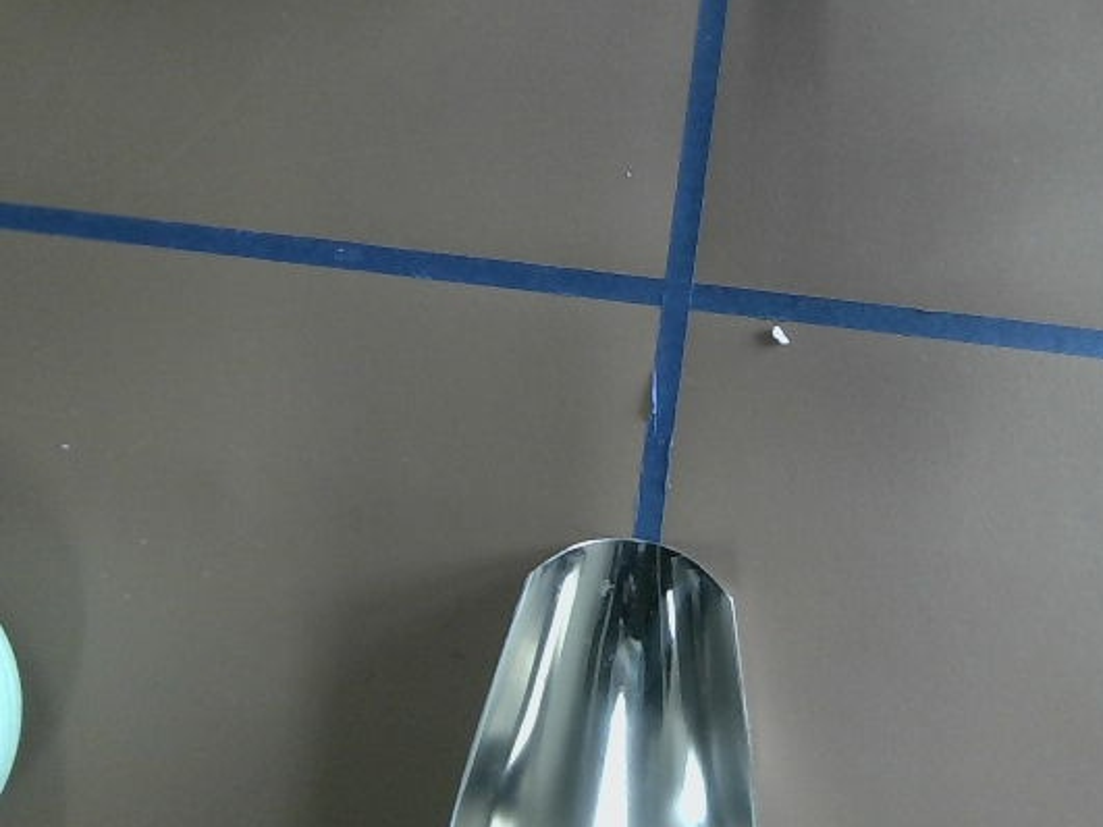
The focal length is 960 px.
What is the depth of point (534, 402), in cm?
34.8
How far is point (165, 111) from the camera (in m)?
0.35
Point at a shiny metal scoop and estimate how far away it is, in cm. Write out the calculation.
Location: (607, 784)
Edge pixels: (480, 725), (746, 725)
Span in pixels = 746 - 480 = 266 px
True span: about 8.9 cm
Depth = focal length * true span / span in pixels = 960 * 8.9 / 266 = 32.1 cm
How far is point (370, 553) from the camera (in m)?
0.35
